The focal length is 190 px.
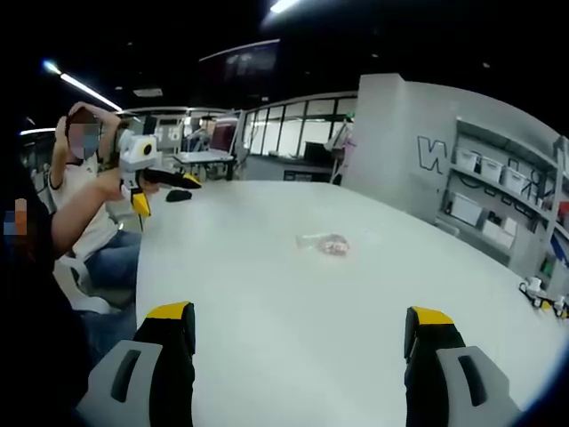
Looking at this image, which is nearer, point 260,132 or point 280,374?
point 280,374

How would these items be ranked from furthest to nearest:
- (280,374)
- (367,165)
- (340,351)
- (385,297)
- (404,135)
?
(367,165)
(404,135)
(385,297)
(340,351)
(280,374)

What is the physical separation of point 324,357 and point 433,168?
265.1cm

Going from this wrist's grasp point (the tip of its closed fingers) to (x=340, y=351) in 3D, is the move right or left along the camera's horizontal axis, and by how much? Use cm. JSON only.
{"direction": "right", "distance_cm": 5.0}

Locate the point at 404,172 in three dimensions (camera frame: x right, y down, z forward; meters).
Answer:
(1.596, -0.692, 2.273)

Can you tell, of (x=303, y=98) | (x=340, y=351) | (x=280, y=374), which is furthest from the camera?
(x=303, y=98)

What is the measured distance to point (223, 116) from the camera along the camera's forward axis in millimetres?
864

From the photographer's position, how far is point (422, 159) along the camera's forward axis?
6.632ft

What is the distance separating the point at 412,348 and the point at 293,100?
5.567m

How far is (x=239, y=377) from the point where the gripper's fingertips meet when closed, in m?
0.133

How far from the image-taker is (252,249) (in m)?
0.391

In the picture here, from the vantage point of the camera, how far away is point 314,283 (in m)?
0.320

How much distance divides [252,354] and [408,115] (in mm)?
3109

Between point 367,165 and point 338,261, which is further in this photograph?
point 367,165

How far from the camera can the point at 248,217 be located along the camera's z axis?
0.544 m

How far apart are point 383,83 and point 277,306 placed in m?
3.501

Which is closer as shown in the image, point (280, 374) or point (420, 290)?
point (280, 374)

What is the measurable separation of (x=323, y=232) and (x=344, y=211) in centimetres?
27.1

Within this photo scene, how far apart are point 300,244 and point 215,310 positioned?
266 mm

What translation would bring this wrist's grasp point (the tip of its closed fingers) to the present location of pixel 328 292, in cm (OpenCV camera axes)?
(4.9, 6.8, 17.4)

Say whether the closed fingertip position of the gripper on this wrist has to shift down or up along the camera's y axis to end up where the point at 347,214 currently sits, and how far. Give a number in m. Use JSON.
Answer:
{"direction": "up", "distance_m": 0.078}

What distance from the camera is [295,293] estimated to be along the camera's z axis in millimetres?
290

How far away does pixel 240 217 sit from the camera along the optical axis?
534 millimetres

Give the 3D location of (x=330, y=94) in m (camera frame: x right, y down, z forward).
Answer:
(0.867, -2.954, 3.615)

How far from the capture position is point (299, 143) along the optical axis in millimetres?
4551

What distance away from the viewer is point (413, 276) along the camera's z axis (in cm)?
37.0

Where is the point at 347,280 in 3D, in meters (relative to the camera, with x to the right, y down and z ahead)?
(0.104, 0.116, 0.339)
